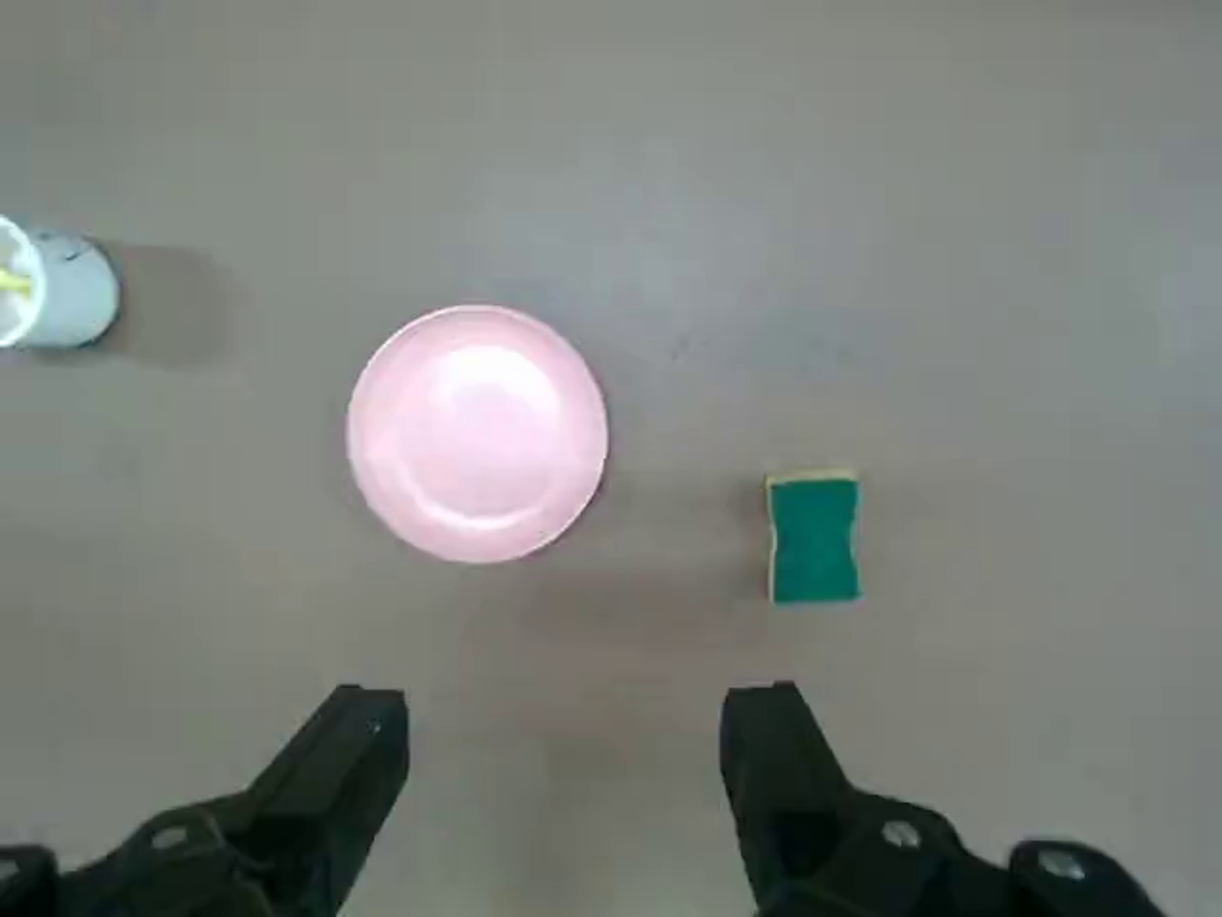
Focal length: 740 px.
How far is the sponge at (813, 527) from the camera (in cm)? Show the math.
True size: about 10.2 cm
Opposite edges: (811, 471), (816, 601)
Size in the image = sqrt((816 - 811)^2 + (601 - 471)^2) = 130 px
Distance from the camera = focal length * true size / size in the image = 740 * 10.2 / 130 = 58.1 cm
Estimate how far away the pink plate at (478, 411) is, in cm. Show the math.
True size: about 20.1 cm
Opposite edges: (348, 434), (606, 434)
Size in the image = 606 - 348 = 258 px
Distance from the camera = focal length * true size / size in the image = 740 * 20.1 / 258 = 57.7 cm
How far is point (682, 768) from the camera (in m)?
0.619
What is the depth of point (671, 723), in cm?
61.6
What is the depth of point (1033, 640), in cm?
60.4
